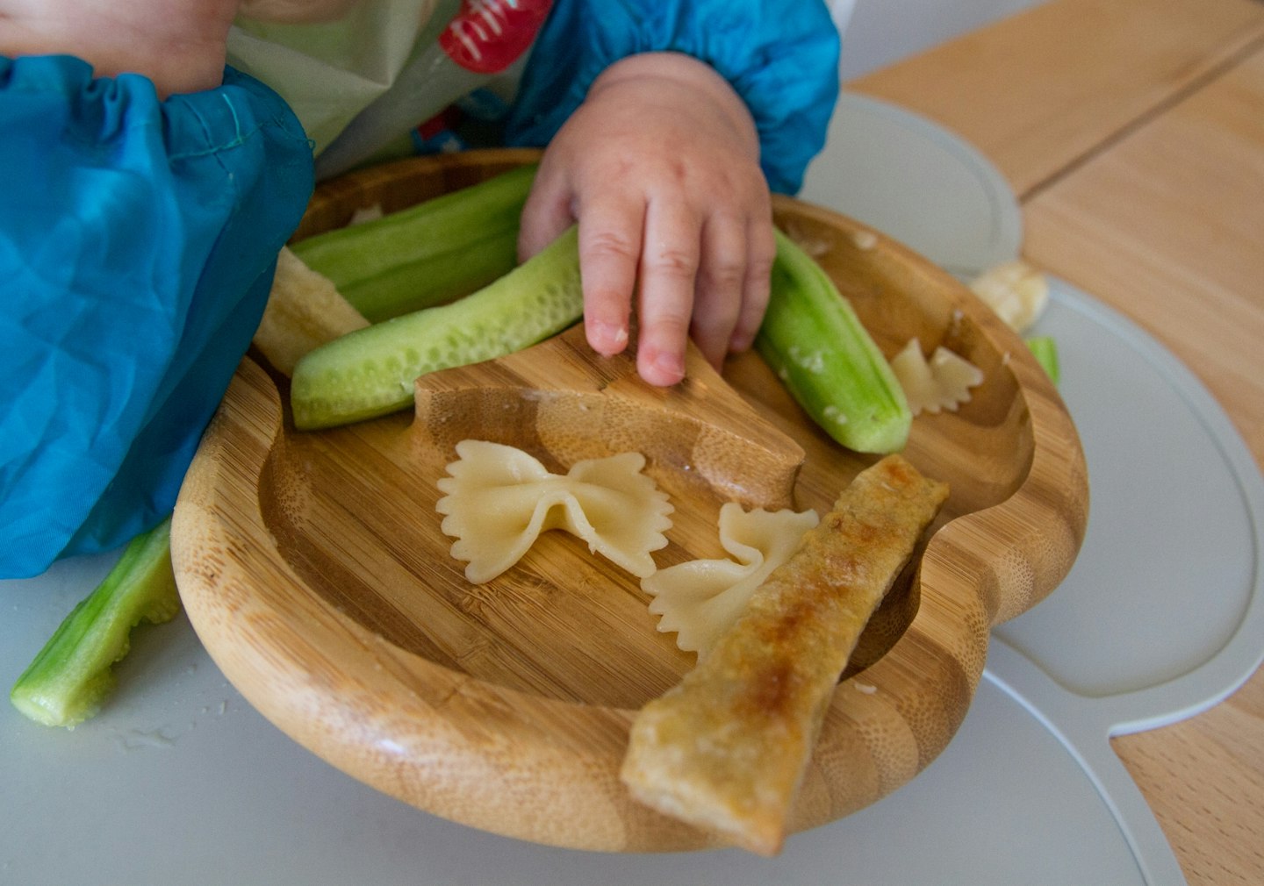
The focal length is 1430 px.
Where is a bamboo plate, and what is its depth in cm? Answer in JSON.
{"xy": [570, 619], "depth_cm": 28.6}
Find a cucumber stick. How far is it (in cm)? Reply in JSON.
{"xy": [436, 340], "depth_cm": 31.6}
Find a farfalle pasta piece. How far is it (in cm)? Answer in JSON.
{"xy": [543, 503], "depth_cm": 29.5}
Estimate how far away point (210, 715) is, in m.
0.281
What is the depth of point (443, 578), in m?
0.289
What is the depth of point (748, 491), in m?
0.317
